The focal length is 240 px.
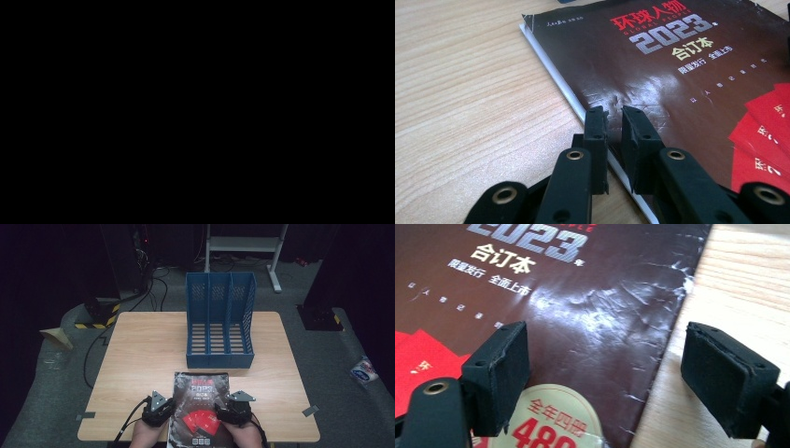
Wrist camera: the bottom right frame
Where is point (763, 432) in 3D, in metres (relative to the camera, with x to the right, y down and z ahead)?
(0.058, 0.033, 0.083)

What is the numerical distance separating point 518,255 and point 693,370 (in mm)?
110

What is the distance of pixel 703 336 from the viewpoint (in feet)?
0.275

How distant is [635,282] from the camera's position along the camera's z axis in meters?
0.126

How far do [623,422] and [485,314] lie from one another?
83mm

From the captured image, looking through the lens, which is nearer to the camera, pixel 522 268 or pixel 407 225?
pixel 522 268

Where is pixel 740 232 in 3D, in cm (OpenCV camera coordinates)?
(8.8, -6.2, 14.3)

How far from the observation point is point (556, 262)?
0.133m

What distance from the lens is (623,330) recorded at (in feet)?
0.377

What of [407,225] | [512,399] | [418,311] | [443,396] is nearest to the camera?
[443,396]

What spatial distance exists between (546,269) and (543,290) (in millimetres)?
14

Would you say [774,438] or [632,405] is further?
[632,405]

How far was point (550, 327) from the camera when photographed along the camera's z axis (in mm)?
116

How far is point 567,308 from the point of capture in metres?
0.120

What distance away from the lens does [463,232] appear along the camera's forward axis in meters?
0.147

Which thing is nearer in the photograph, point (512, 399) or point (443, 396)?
point (443, 396)

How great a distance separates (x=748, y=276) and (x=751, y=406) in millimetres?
89

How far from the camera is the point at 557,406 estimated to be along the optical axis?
101mm

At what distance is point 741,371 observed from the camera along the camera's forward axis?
0.066m

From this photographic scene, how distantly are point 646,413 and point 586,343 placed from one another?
4.0 centimetres

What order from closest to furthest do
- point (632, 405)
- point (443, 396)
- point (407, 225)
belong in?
point (443, 396), point (632, 405), point (407, 225)

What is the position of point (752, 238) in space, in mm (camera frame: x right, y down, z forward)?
(93, -56, 140)

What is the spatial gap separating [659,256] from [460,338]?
11.3 cm
